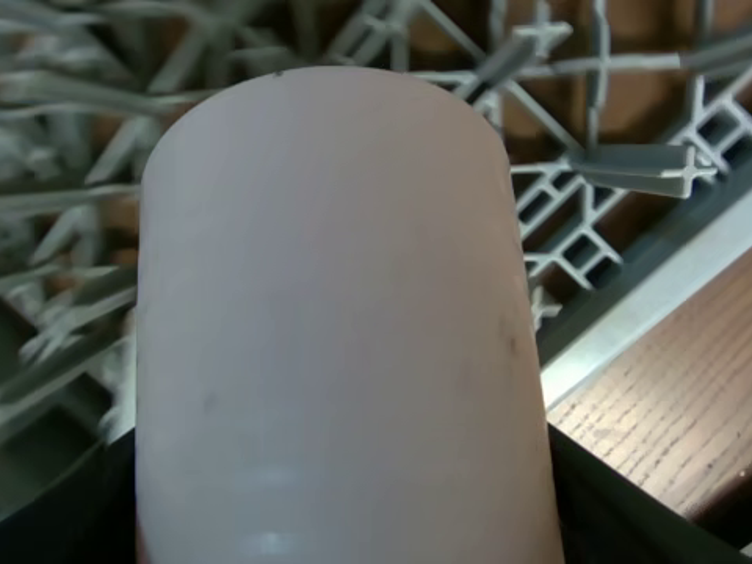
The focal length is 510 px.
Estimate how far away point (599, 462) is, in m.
0.084
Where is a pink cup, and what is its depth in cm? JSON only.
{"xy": [336, 314], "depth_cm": 6.6}
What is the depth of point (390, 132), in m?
0.074
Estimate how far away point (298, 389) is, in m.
0.063
